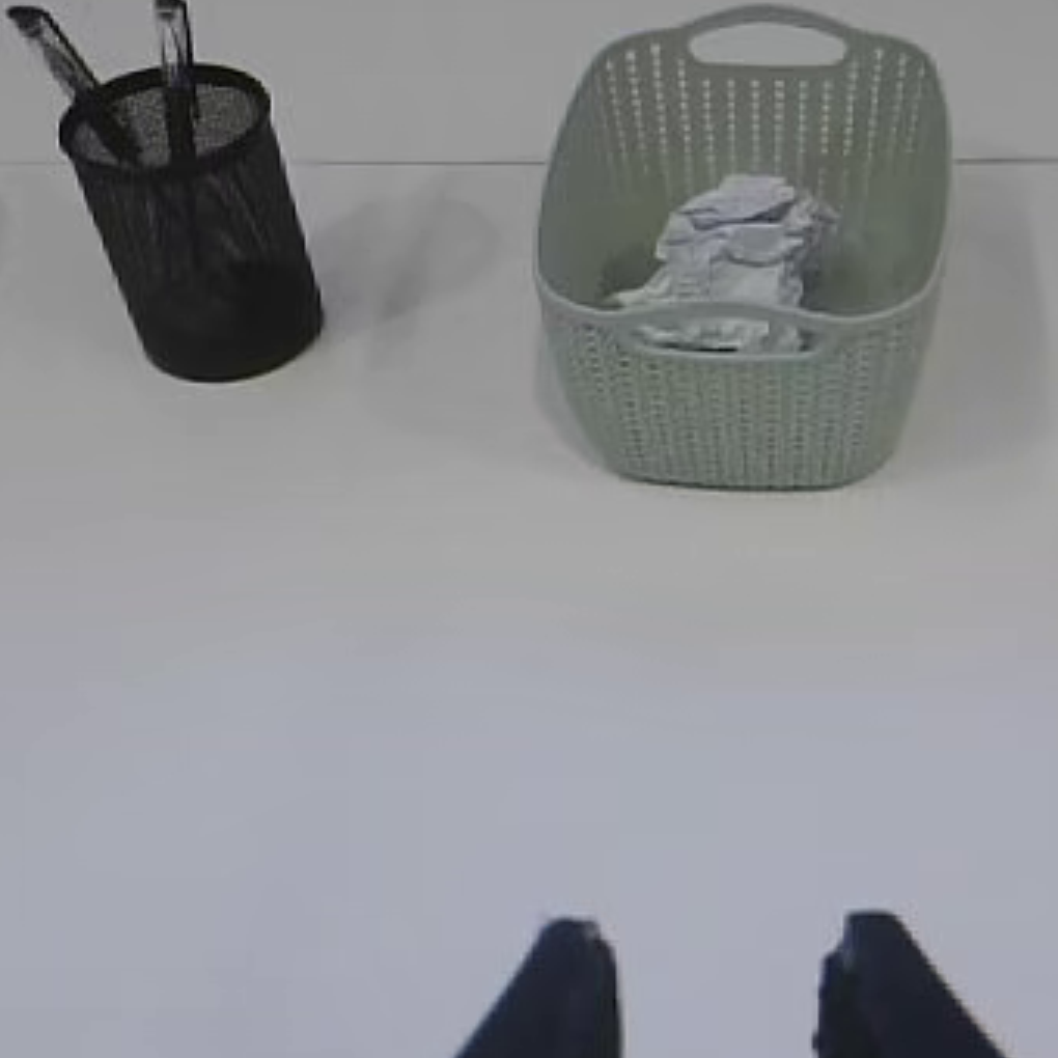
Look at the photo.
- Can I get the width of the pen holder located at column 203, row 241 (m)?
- roughly 0.08 m
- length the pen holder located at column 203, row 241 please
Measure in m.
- roughly 0.13 m
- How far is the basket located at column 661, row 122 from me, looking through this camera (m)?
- roughly 0.69 m
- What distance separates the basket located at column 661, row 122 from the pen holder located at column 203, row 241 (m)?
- roughly 0.21 m
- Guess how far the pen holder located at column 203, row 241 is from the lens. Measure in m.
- roughly 0.61 m
